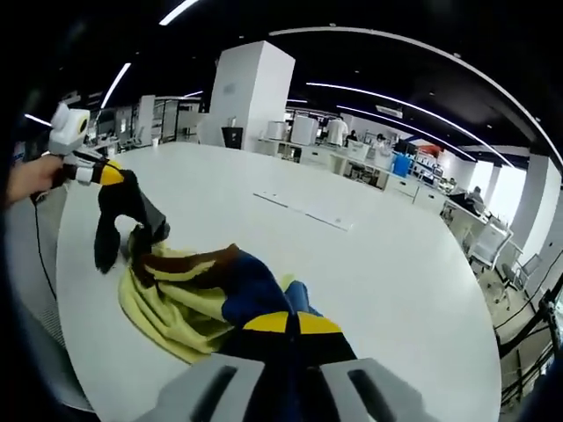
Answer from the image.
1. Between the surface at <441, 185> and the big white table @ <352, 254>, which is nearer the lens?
the big white table @ <352, 254>
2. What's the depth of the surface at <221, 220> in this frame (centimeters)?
37.7 cm
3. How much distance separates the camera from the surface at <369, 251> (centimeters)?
36.8 cm
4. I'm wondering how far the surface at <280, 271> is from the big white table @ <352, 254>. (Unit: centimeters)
15.7 cm
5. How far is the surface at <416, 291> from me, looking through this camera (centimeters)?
27.5 cm
